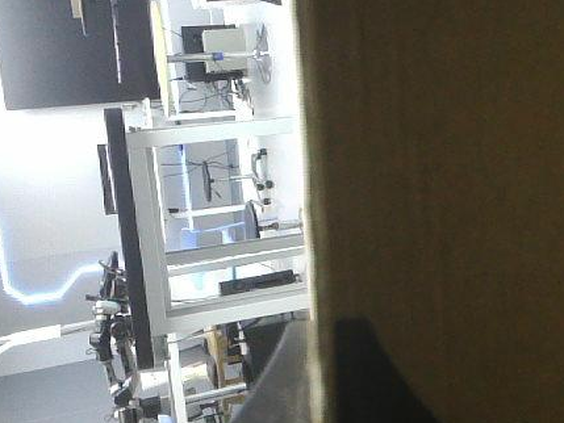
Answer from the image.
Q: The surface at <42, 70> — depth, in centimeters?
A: The camera is 422.3 cm from the surface at <42, 70>.
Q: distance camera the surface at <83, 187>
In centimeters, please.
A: The depth is 445.8 cm.
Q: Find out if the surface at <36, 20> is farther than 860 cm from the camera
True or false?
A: false
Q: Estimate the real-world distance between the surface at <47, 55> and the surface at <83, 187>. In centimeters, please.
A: Looks like 87.0 cm.
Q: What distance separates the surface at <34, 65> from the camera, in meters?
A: Around 4.209 m.
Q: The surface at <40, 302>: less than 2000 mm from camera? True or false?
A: false
